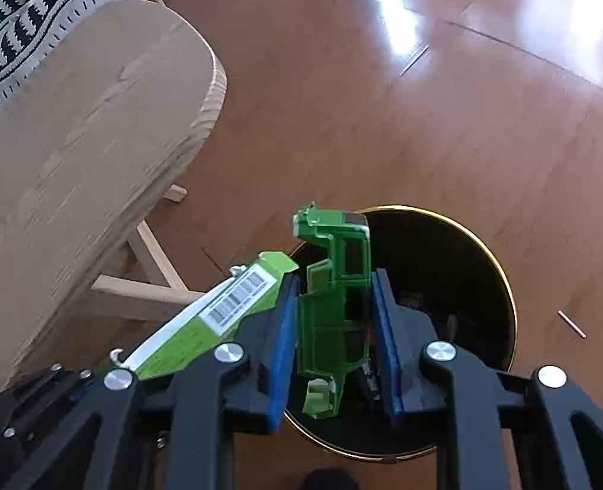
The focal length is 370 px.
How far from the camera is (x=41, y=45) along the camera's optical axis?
75.9cm

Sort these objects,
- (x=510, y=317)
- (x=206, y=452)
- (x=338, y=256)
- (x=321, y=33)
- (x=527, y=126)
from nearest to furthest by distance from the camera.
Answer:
(x=206, y=452), (x=338, y=256), (x=510, y=317), (x=527, y=126), (x=321, y=33)

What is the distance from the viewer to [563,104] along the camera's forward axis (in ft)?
1.87

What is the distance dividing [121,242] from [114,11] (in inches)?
16.18

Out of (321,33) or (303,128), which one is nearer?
(303,128)

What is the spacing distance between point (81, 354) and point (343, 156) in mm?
783

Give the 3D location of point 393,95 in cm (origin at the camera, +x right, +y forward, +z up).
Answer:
(19.9, 72.4, 32.3)

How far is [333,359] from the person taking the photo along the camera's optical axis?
121 mm

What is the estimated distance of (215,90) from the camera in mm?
234

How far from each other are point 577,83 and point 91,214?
889 millimetres

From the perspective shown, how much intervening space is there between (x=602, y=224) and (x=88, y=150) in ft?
2.43

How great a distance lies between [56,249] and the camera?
232 millimetres

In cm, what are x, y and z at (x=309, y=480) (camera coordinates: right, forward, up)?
(0.3, 48.7, -37.5)

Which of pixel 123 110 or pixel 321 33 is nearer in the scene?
pixel 123 110

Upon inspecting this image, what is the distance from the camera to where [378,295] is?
106 mm

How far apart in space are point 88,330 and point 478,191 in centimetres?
91.6

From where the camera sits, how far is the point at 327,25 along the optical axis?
890mm

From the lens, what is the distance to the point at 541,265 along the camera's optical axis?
1.653ft

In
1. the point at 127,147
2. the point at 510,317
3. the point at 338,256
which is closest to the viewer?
the point at 338,256

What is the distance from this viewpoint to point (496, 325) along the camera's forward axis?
0.31 meters

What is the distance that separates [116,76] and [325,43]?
2.369ft

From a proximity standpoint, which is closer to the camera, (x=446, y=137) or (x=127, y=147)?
(x=127, y=147)

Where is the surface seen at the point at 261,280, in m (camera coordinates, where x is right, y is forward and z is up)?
(-0.021, 0.189, -0.019)
